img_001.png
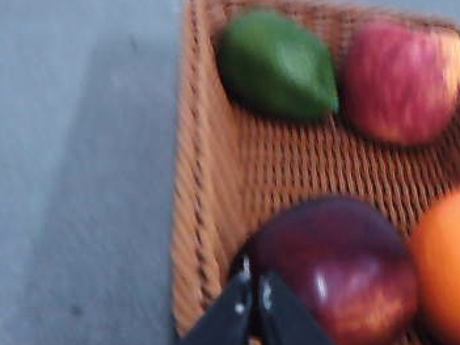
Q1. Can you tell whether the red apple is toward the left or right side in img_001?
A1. Right.

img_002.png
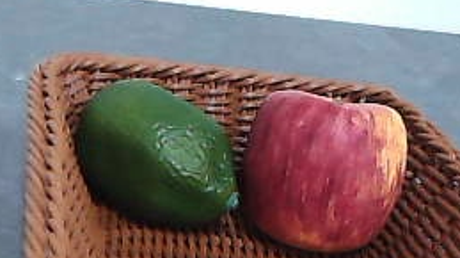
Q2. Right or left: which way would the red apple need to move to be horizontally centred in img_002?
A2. Left.

